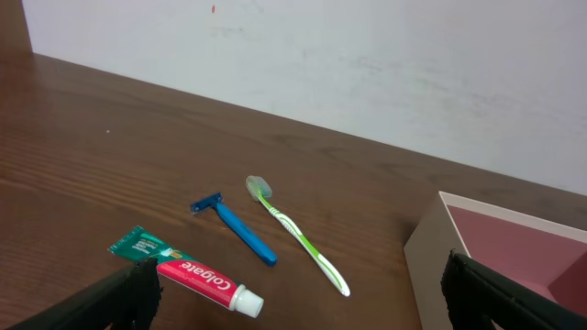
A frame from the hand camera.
If someone wants to set a spoon beside the toothpaste tube on the same side as the gripper, which side, right or left, in the camera's view should they use? Answer: right
If this image were split down the middle into two tiles, which tile would hold the toothpaste tube, right or left? Answer: left
